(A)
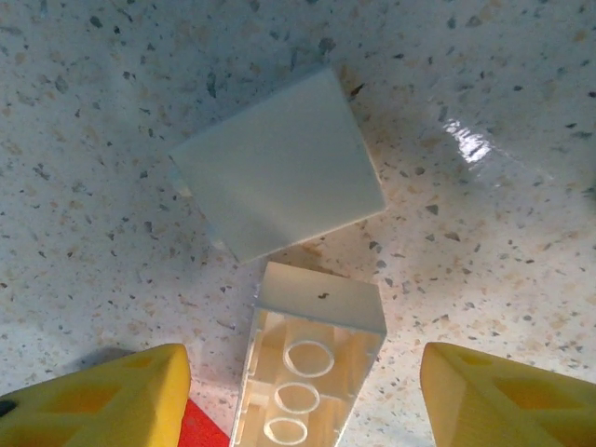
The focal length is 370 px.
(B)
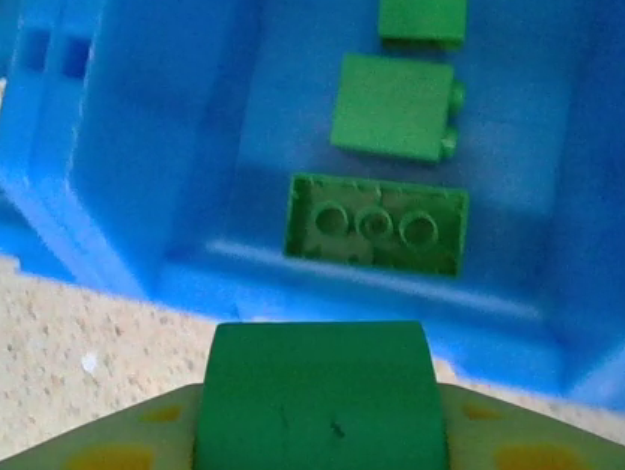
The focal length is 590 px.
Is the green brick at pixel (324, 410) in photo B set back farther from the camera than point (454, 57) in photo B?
No
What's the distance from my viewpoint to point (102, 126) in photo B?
Measured from the camera, point (102, 126) in photo B is 144 millimetres away.
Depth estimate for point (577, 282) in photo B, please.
The distance from the camera to point (577, 282) in photo B comes out to 175 millimetres.
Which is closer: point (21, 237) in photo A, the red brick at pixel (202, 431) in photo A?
Point (21, 237) in photo A and the red brick at pixel (202, 431) in photo A differ in depth, and the closer of them is point (21, 237) in photo A.
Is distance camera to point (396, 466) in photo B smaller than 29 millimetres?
No
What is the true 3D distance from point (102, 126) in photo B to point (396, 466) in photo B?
Measured in 3D, the distance from point (102, 126) in photo B to point (396, 466) in photo B is 112 millimetres.
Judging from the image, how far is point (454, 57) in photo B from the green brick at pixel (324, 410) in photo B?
The distance separating point (454, 57) in photo B and the green brick at pixel (324, 410) in photo B is roughly 186 millimetres.
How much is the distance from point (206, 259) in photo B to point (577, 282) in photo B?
As the crow flies, point (206, 259) in photo B to point (577, 282) in photo B is 119 millimetres.
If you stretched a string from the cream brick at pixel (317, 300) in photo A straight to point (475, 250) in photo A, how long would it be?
The segment joining the cream brick at pixel (317, 300) in photo A and point (475, 250) in photo A has a length of 46 millimetres.
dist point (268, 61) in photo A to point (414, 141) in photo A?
The direct distance between point (268, 61) in photo A and point (414, 141) in photo A works out to 38 millimetres.
